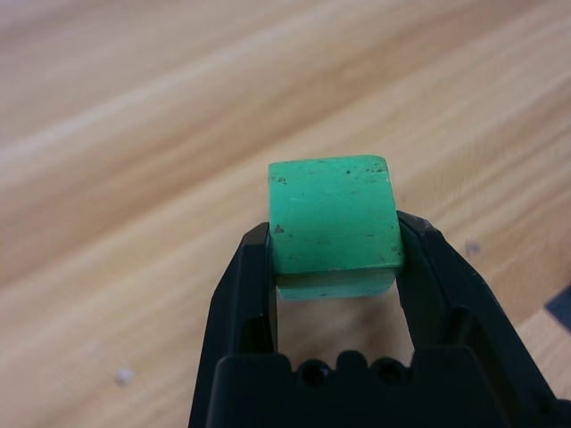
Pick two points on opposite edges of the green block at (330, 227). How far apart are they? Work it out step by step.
Actual size ≈ 3.8 cm
Edges: (270, 232), (397, 223)
Apparent size = √((397 - 270)² + (232 - 223)²) = 127 px
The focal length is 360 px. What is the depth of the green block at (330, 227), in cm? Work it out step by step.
Depth = focal length × actual size / apparent size = 360 × 3.8 / 127 = 10.8 cm
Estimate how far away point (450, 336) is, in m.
0.08
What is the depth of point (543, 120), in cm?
19.2
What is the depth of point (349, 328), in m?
0.15
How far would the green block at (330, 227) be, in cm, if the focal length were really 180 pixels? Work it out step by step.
Depth = focal length × actual size / apparent size = 180 × 3.8 / 127 = 5.4 cm
